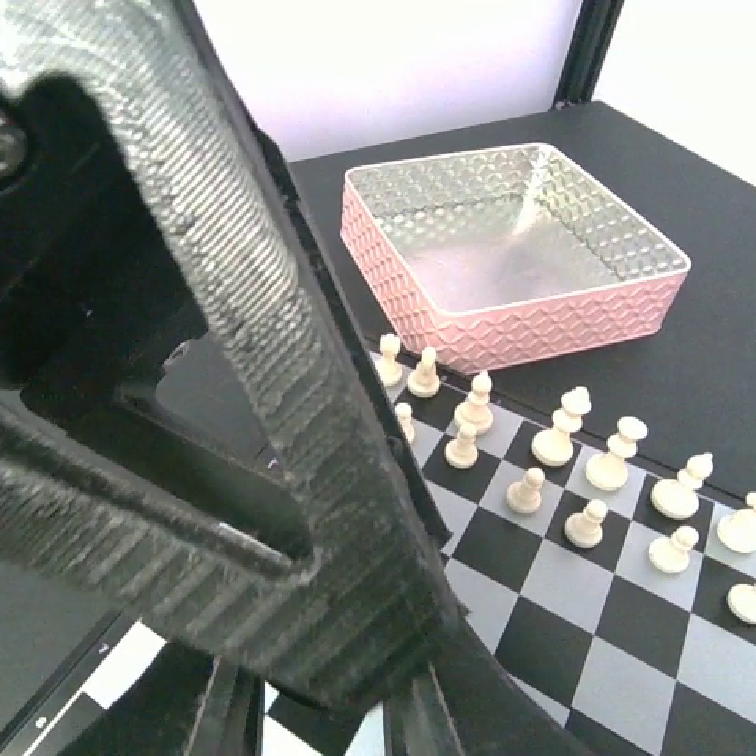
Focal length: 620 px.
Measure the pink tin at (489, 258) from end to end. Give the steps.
Actual span ≈ 19.1 cm
Opposite edges: (364, 276), (661, 235)
Span in pixels = √((661 - 364)² + (276 - 235)²) = 300 px
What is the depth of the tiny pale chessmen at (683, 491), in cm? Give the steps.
Actual span ≈ 3.0 cm
Opposite edges: (659, 510), (712, 471)
Span in pixels = √((712 - 659)² + (510 - 471)²) = 66 px
Depth = focal length · actual span / span in pixels = 620 · 3.0 / 66 = 28.2 cm
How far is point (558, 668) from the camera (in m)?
0.24
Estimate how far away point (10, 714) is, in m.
0.24
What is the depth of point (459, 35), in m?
0.61
